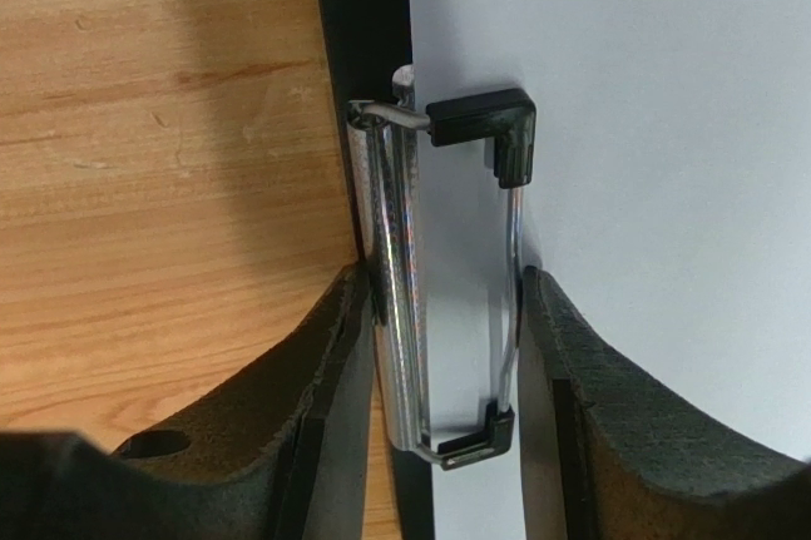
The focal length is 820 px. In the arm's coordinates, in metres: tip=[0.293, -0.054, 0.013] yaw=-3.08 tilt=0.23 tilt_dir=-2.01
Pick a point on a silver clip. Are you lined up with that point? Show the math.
Silver clip: pixel (454, 295)
Going straight down, the gripper lands at: (448, 283)
Offset right in the image ≈ 0.002 m
Offset up in the image ≈ -0.003 m
Image right, in the arm's axes = (cos(yaw), sin(yaw)) = (cos(-3.08), sin(-3.08)) = (-0.998, -0.062)
Image up, in the arm's axes = (-sin(yaw), cos(yaw)) = (0.062, -0.998)
Move = offset right × image right + offset up × image up = 0.002 × (-0.998, -0.062) + (-0.003) × (0.062, -0.998) = (-0.002, 0.003) m
New position = tip + move = (0.293, -0.054) + (-0.002, 0.003) = (0.291, -0.051) m
Length of the move = √((-0.002)² + 0.003²) = 0.004 m
Lined up (within 0.02 m)? 0.004 < 0.02, so yes
